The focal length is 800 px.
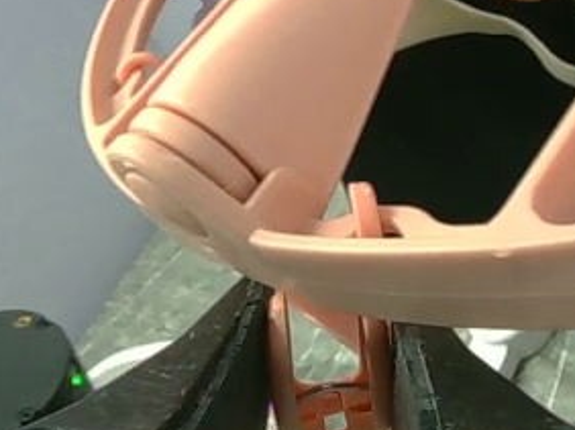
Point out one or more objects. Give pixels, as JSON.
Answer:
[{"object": "salmon-pink hanger", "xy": [363, 13]}]

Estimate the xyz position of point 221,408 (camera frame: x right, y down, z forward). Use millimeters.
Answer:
(-8, 22, 95)

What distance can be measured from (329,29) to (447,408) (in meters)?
0.064

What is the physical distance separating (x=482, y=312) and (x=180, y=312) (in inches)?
29.96

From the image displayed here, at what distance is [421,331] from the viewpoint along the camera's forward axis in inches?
4.37

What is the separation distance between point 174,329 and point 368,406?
718 mm

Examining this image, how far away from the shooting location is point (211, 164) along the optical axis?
0.117 metres

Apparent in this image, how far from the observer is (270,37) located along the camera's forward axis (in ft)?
0.400

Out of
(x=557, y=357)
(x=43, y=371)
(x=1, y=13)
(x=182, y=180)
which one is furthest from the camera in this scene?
(x=1, y=13)

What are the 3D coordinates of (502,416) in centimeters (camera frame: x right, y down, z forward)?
(2.2, 2.1, 8.1)

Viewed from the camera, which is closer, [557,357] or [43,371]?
[43,371]

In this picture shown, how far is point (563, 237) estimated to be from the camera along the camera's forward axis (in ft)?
0.283

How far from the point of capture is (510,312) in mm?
95

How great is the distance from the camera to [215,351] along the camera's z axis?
0.345ft

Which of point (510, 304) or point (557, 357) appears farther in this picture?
point (557, 357)

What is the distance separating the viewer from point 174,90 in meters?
0.120

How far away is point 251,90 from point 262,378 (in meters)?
0.044

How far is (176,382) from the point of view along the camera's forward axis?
0.095m
